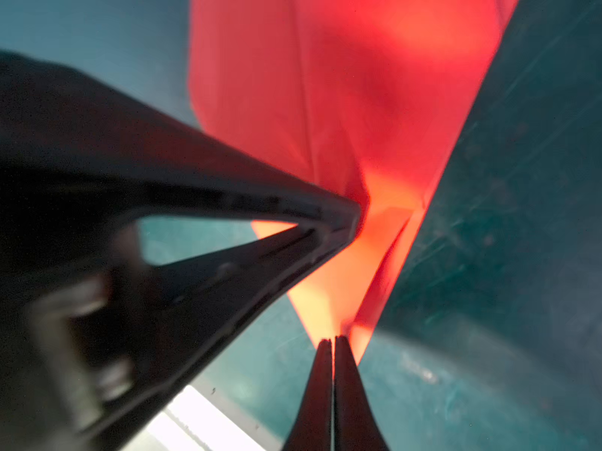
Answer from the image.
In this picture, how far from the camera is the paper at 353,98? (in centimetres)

Roughly 7.5 centimetres

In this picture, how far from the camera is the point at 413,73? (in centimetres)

Roughly 6.4 centimetres

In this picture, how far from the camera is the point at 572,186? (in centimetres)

Roughly 5.6 centimetres

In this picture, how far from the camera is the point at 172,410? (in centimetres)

Roughly 25.5 centimetres

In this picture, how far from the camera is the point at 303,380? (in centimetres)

Roughly 14.0 centimetres

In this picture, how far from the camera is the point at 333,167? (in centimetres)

Roughly 8.7 centimetres

